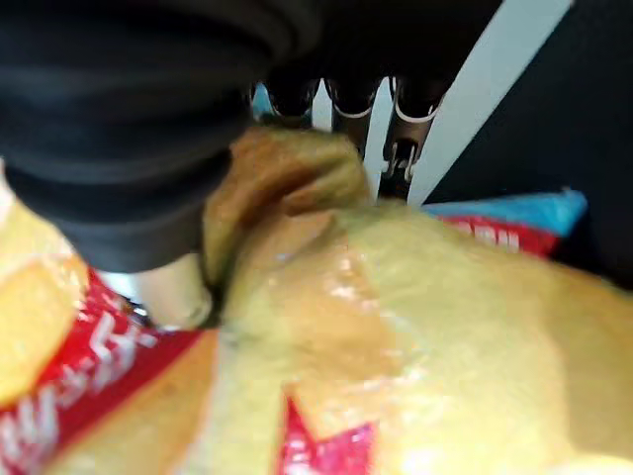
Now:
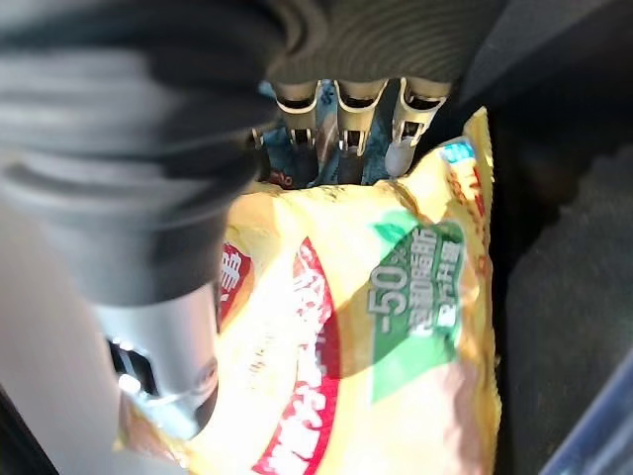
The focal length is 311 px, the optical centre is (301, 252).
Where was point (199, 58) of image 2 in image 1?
on the gripper
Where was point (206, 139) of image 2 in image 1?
on the gripper
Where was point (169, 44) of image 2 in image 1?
on the gripper
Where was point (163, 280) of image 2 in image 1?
on the gripper
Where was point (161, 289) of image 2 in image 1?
on the gripper
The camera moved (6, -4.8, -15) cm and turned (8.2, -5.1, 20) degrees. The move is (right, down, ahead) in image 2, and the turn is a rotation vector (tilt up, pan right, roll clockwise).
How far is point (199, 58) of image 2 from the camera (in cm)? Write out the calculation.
In image 1: it moves with the camera, so can't triangulate
Depth by eye: about 4.4 cm
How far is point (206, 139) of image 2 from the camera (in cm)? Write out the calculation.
In image 1: it moves with the camera, so can't triangulate
Depth by eye: about 5.1 cm
